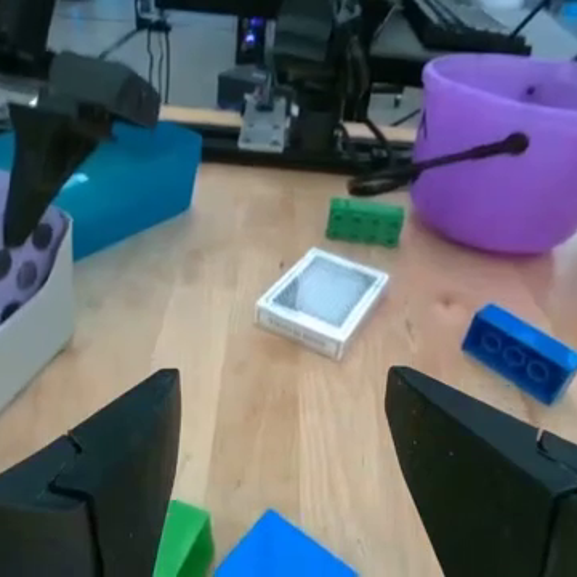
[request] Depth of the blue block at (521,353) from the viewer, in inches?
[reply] I'd say 12.6 inches.
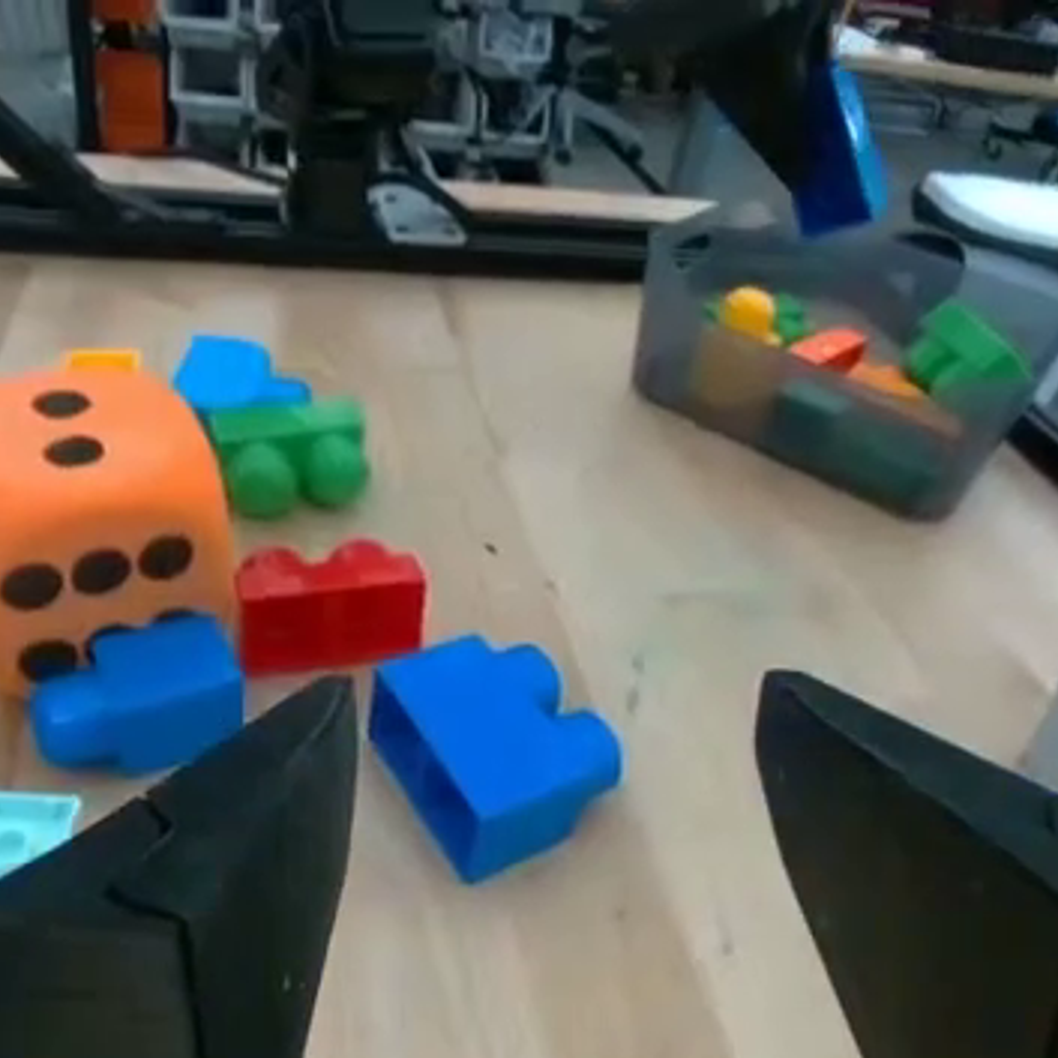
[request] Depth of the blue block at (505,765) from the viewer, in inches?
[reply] I'd say 10.8 inches.
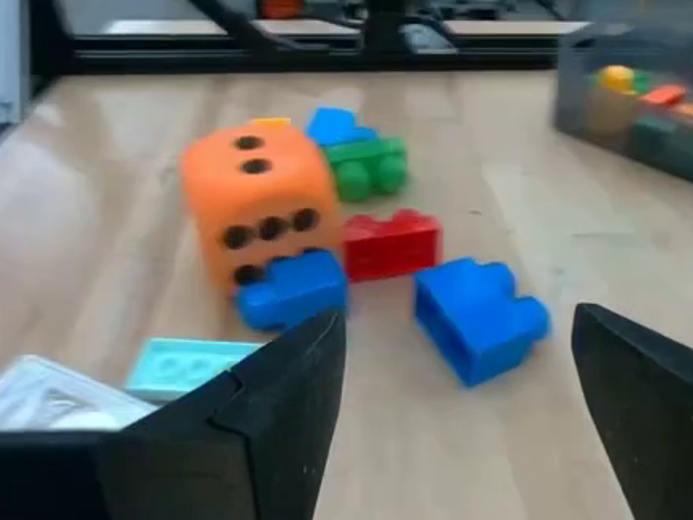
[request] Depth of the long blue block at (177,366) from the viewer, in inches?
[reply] I'd say 10.5 inches.
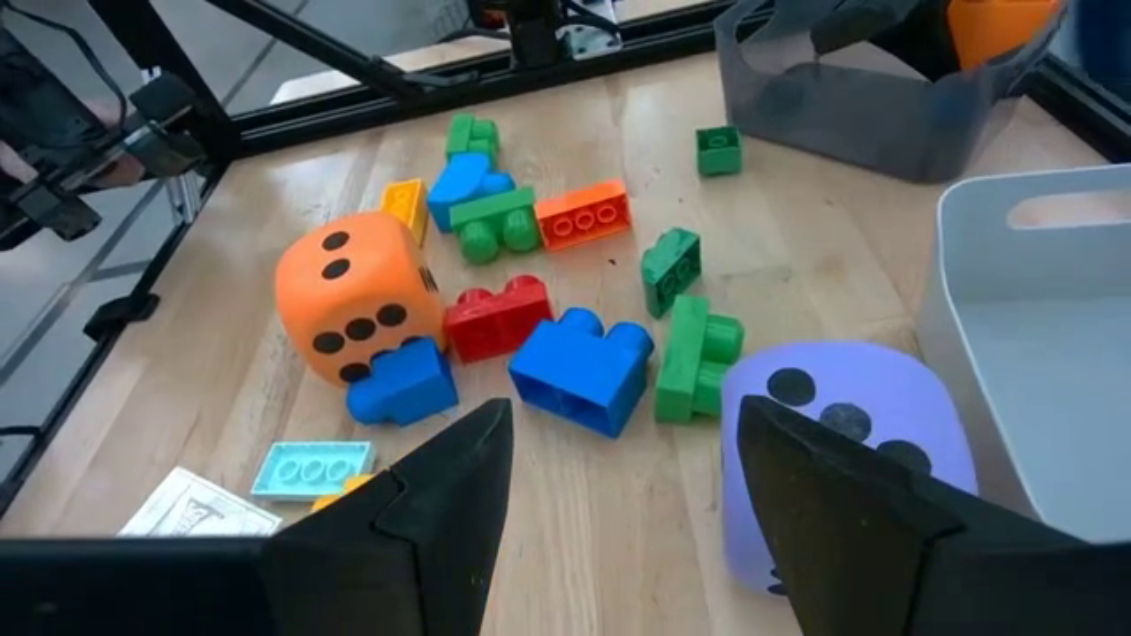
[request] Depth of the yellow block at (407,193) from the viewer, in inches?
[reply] I'd say 18.3 inches.
